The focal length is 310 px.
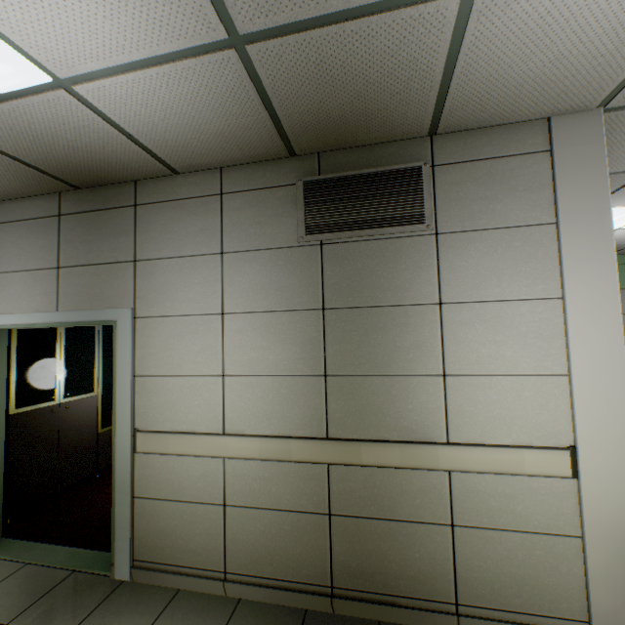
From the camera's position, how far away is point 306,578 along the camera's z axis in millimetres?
2232

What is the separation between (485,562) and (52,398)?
15.4ft

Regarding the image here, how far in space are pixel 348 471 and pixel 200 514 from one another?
123cm

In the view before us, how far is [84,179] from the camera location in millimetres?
2646

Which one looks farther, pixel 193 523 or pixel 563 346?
pixel 193 523

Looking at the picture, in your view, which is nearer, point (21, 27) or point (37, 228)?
point (21, 27)

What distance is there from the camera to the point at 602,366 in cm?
190

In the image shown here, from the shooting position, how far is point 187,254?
2580 mm

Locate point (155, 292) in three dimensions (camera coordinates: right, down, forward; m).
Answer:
(-1.32, -0.17, 2.62)

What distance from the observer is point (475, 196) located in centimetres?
214

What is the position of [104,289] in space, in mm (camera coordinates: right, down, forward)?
(-1826, -201, 2736)

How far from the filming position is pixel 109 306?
8.90 feet

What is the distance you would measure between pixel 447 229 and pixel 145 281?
2.43 m

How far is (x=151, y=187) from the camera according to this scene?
269 centimetres

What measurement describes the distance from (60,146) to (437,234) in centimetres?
272

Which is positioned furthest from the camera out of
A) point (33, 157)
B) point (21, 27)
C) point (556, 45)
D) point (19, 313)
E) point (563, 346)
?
point (19, 313)

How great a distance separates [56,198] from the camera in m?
2.90

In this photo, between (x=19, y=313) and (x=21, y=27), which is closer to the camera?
(x=21, y=27)

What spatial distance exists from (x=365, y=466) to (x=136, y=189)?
2.91m

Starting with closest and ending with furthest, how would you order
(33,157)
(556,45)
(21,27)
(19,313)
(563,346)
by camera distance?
(21,27) → (556,45) → (563,346) → (33,157) → (19,313)

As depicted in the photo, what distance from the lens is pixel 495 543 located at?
200cm

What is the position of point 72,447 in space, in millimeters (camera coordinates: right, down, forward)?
(-3096, 1746, 4035)

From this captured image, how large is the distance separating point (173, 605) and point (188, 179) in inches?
128
